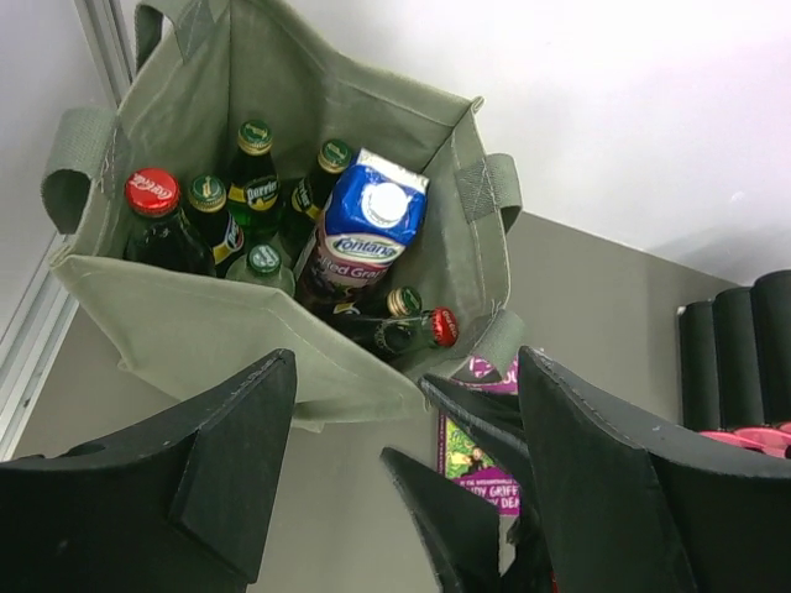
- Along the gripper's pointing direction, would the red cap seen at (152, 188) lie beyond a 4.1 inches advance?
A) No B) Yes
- B
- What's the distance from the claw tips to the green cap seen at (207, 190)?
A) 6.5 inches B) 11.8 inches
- B
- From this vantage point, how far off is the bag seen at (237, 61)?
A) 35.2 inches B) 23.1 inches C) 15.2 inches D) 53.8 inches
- C
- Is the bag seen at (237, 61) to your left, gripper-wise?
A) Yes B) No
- A
